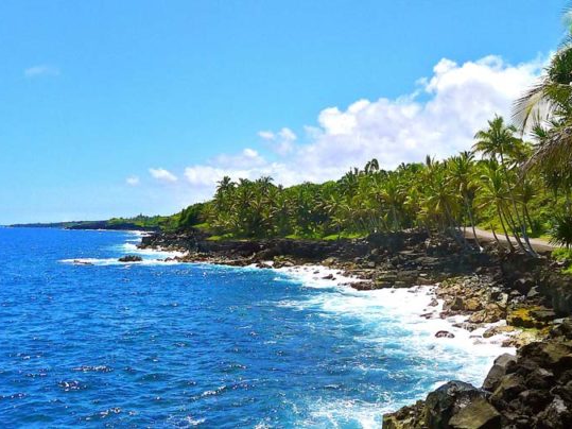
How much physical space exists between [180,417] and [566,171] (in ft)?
56.3

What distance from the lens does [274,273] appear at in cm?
6975

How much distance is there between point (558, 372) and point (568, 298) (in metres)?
12.5

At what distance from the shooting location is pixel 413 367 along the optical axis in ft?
74.8

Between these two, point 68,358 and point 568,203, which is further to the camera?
point 568,203

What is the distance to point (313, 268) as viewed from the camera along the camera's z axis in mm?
72208

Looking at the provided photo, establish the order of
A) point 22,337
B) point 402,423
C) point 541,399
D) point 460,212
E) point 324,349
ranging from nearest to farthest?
1. point 541,399
2. point 402,423
3. point 324,349
4. point 22,337
5. point 460,212

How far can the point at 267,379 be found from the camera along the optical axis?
2301cm

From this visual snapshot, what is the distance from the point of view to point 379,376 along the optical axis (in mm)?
22059

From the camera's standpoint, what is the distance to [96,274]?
3049 inches

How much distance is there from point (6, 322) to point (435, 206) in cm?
4183

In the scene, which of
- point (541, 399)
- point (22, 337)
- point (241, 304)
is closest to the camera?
point (541, 399)

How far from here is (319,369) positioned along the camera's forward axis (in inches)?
948

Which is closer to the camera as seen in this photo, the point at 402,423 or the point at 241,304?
the point at 402,423

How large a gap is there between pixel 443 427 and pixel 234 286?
4705 cm

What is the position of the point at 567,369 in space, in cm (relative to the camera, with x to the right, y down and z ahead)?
(845, 464, 1487)

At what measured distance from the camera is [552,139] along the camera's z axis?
52.8 ft

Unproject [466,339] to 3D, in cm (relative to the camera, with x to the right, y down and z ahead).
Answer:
(964, 666, 2676)

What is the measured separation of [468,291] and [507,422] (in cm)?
2931

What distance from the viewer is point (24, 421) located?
1962 cm

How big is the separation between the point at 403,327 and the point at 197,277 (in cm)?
4205

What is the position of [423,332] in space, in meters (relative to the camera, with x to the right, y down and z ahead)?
(8.04, 6.89, 29.34)
